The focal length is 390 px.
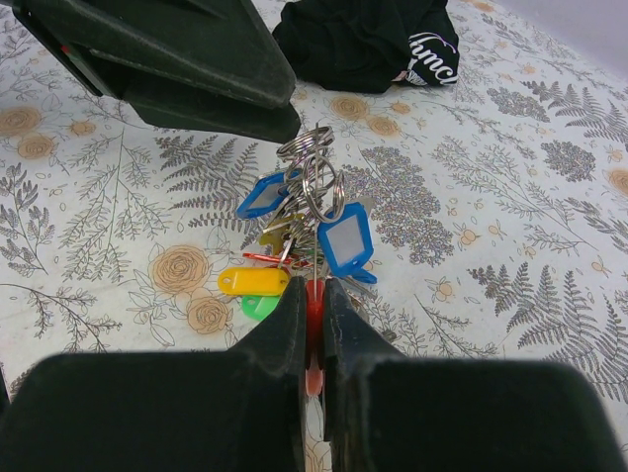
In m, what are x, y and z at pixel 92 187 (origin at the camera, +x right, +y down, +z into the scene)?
(-0.173, -0.038, 0.303)

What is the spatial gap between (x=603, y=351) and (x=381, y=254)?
0.562 ft

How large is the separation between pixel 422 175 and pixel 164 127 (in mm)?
241

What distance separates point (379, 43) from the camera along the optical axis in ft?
1.199

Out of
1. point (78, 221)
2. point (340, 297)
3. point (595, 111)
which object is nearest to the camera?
point (340, 297)

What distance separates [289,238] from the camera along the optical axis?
202 mm

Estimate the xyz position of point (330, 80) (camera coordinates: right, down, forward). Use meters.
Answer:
(0.017, -0.158, 0.393)

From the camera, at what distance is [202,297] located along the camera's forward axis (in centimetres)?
26.1

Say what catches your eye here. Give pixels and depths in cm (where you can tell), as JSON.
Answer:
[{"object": "keyring", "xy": [307, 146]}, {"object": "red tag", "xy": [313, 313], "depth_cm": 11.0}]

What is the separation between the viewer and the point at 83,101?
0.359 meters

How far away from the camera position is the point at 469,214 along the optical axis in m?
0.330

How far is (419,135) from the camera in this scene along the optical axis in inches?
15.06

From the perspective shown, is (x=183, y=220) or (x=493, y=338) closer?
(x=493, y=338)

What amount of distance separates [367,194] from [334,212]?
0.178m

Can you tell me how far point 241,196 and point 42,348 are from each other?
16.7cm

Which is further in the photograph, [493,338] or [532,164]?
[532,164]

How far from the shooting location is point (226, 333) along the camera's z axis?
248 millimetres

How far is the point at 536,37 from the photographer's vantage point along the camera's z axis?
534 millimetres
